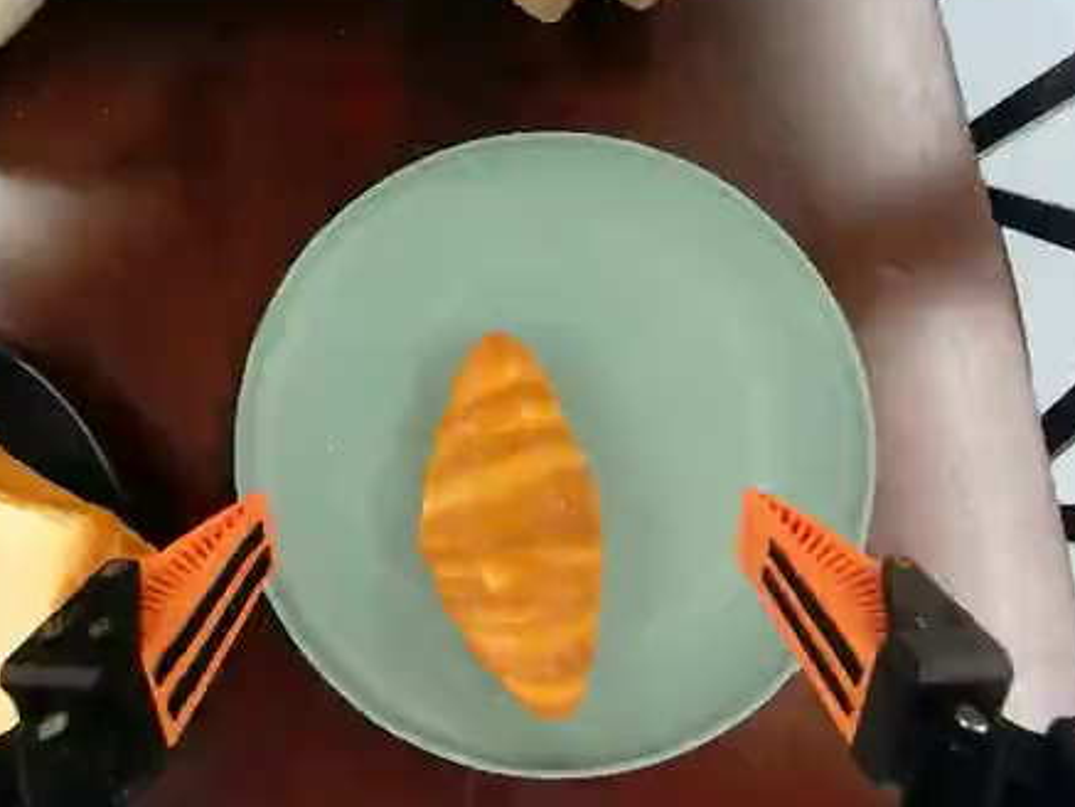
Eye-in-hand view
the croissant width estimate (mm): 64
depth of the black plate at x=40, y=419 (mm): 250
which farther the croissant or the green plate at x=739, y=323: green plate
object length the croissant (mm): 131
